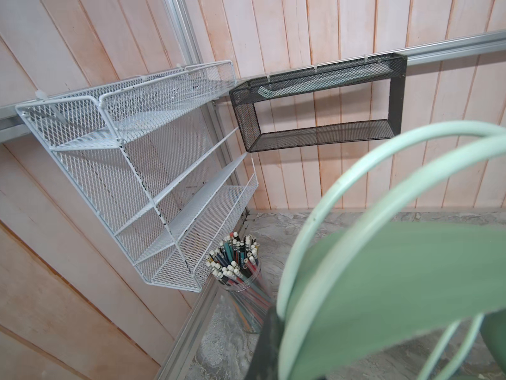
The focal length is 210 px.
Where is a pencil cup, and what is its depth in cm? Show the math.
Location: (250, 297)
Opposite edges: (236, 310), (270, 293)
Size in the image = sqrt((270 - 236)^2 + (310 - 293)^2) = 38 px
Actual size: about 7.0 cm
Depth = focal length * actual size / size in the image = 210 * 7.0 / 38 = 38.7 cm
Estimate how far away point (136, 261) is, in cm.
36.6
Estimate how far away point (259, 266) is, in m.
0.378
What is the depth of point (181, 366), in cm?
41.5
